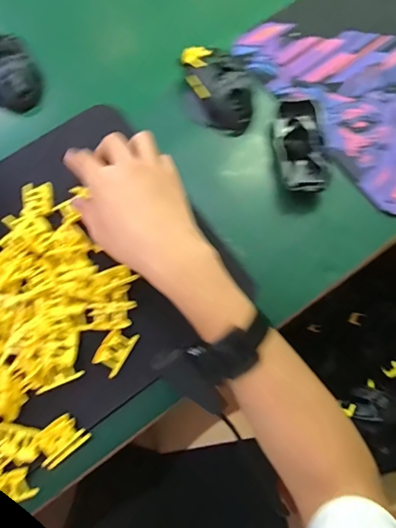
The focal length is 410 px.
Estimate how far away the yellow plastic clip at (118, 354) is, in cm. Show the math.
Endpoints: (137, 334), (110, 379)
Real span ≈ 5.2 cm
Span in pixels = √((137 − 110)² + (379 − 334)²) = 52 px
Depth = focal length × real span ÷ span in pixels = 410 × 5.2 ÷ 52 = 41.0 cm
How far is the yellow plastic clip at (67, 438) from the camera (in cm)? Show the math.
Endpoints: (41, 466), (85, 430)
Real span ≈ 5.3 cm
Span in pixels = √((85 − 41)² + (466 − 430)²) = 57 px
Depth = focal length × real span ÷ span in pixels = 410 × 5.3 ÷ 57 = 38.1 cm
